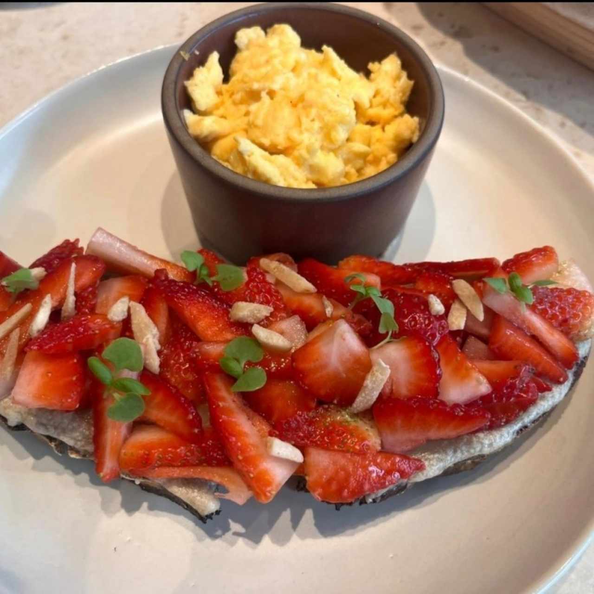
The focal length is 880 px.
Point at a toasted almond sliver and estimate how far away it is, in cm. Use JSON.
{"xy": [70, 296], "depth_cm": 25.2}
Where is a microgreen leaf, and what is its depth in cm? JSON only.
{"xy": [125, 354], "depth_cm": 23.9}
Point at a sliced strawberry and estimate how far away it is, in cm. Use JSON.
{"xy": [245, 440], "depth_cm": 23.4}
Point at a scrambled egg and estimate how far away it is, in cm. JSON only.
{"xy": [300, 112], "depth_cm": 27.0}
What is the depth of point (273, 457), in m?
0.234
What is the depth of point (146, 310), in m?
0.255
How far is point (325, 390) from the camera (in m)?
0.245
